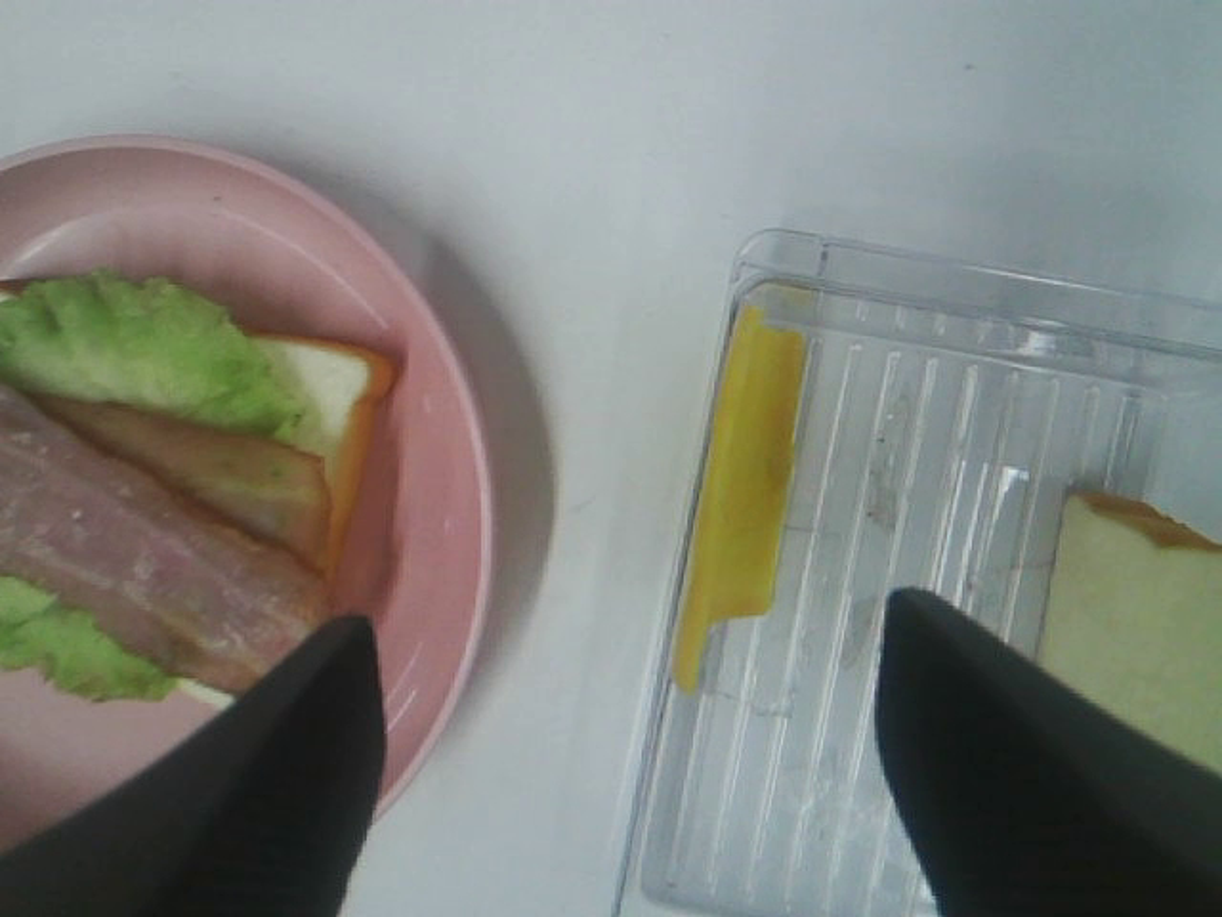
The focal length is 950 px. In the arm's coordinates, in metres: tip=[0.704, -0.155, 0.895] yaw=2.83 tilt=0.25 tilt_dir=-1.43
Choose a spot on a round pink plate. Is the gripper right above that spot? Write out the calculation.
Round pink plate: at (197, 214)
Where the gripper would land: (659, 454)
Error right in the image: about -0.134 m
Error up in the image: about 0.067 m
Image right, in the arm's axes = (cos(yaw), sin(yaw)) = (cos(2.83), sin(2.83)) = (-0.952, 0.307)
Image up, in the arm's axes = (-sin(yaw), cos(yaw)) = (-0.307, -0.952)
Move = error right * image right + error up * image up = -0.134 * (-0.952, 0.307) + 0.067 * (-0.307, -0.952) = (0.107, -0.105) m
Target = tip + move = (0.704, -0.155) + (0.107, -0.105) = (0.811, -0.260) m
Distance to move = sqrt(0.107^2 + (-0.105)^2) = 0.150 m
Lined up (within 0.02 m)? 0.150 >= 0.02, so no
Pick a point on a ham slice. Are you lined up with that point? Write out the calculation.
Ham slice: at (214, 602)
Where the gripper would land: (659, 454)
Error right in the image: about -0.114 m
Error up in the image: about -0.035 m
Image right, in the arm's axes = (cos(yaw), sin(yaw)) = (cos(2.83), sin(2.83)) = (-0.952, 0.307)
Image up, in the arm's axes = (-sin(yaw), cos(yaw)) = (-0.307, -0.952)
Move = error right * image right + error up * image up = -0.114 * (-0.952, 0.307) + (-0.035) * (-0.307, -0.952) = (0.119, -0.002) m
Target = tip + move = (0.704, -0.155) + (0.119, -0.002) = (0.823, -0.157) m
Distance to move = sqrt(0.119^2 + (-0.002)^2) = 0.119 m
Lined up (within 0.02 m)? 0.119 >= 0.02, so no
